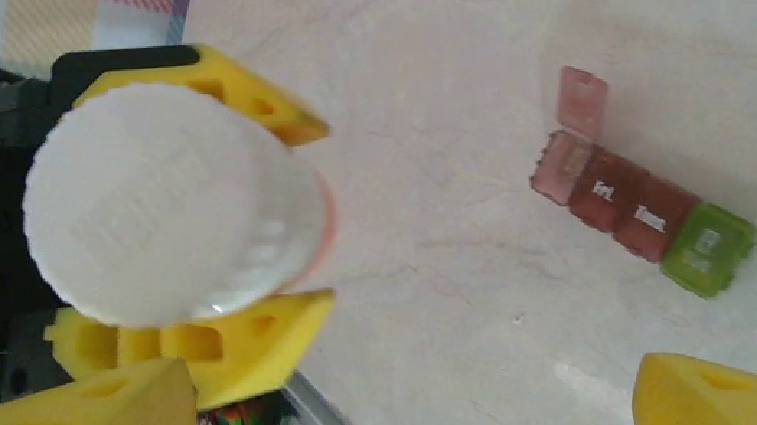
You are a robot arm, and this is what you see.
**Scanning this image left to right, as in English, would you reach the ribbed cap at pixel (165,203) before or after the centre?**
before

**Nudging the ribbed cap at pixel (165,203) sideways with fingers on its right side in the camera's view: toward the gripper or away from the gripper?**
away from the gripper

